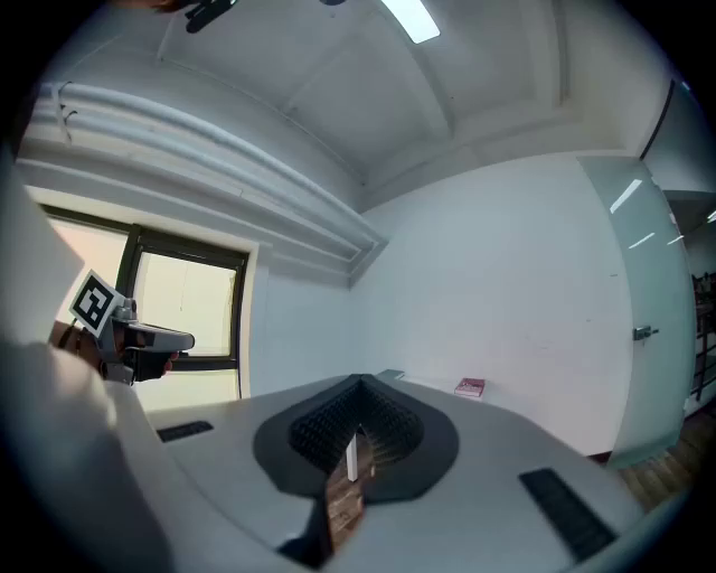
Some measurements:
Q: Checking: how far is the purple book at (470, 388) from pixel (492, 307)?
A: From the purple book at (470, 388) to pixel (492, 307) it is 0.59 metres.
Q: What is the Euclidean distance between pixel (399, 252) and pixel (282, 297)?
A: Taking depth into account, pixel (399, 252) and pixel (282, 297) are 1.13 metres apart.
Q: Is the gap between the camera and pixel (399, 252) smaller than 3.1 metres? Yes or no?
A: yes
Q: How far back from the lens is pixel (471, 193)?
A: The photo places pixel (471, 193) at a depth of 1.22 metres.
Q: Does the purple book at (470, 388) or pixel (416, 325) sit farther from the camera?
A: Between the purple book at (470, 388) and pixel (416, 325), the greater distance from the camera belongs to pixel (416, 325).
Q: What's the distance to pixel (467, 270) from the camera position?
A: Pixel (467, 270) is at a depth of 1.19 metres.
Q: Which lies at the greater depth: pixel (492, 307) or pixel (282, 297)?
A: From the camera's viewpoint, the farther of pixel (492, 307) and pixel (282, 297) is pixel (282, 297).
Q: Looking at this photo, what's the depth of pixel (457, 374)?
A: Seen from the camera, pixel (457, 374) lies at a depth of 1.10 metres.
